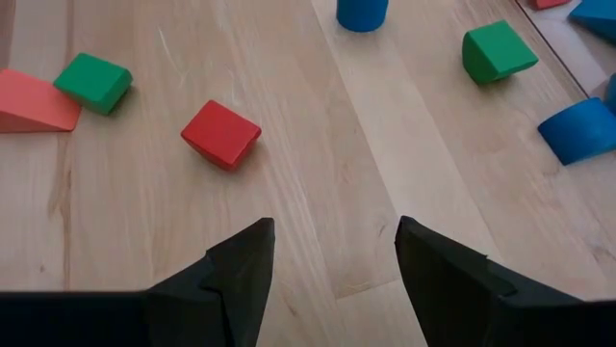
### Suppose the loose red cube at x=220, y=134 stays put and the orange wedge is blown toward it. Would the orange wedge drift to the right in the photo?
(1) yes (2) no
(1) yes

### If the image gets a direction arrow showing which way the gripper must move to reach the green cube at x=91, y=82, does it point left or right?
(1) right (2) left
(2) left

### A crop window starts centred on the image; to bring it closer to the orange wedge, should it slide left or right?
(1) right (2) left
(2) left

